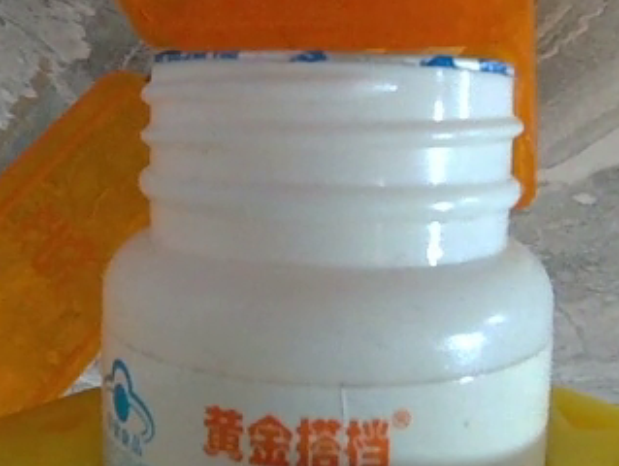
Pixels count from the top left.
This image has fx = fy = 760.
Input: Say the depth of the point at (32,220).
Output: Its depth is about 4.1 in.
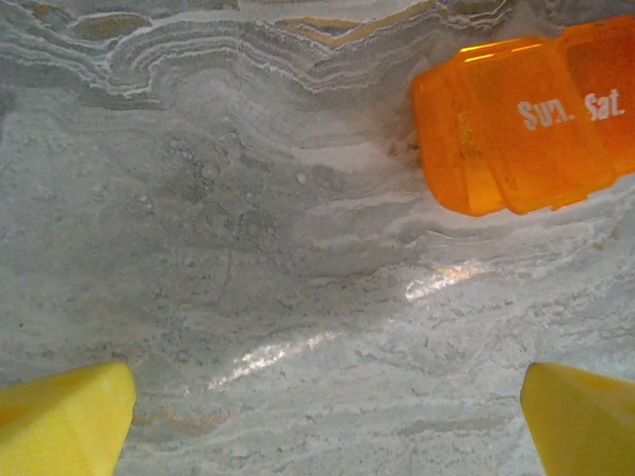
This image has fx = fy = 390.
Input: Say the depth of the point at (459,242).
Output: Its depth is about 4.9 in.
